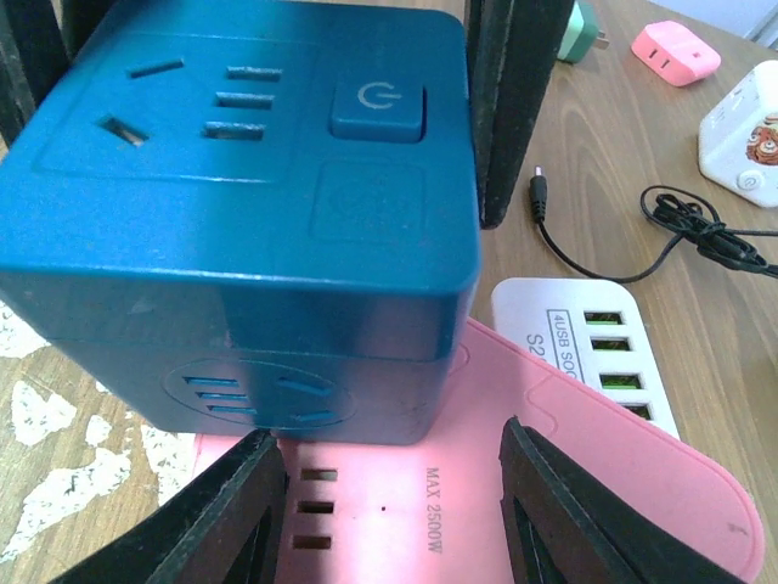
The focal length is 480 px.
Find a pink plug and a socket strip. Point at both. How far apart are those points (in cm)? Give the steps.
Pink plug: at (669, 48), depth ≈ 35.9 cm
Socket strip: at (581, 325), depth ≈ 18.8 cm
Gap in the image plane ≈ 24.2 cm
Depth gap = 35.9 - 18.8 = 17.1 cm
Distance = √(gap in the image plane² + depth gap²) = √(24.2² + 17.1²) = 29.6 cm
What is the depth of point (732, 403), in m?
0.204
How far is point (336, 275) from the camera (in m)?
0.050
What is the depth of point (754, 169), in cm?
28.4
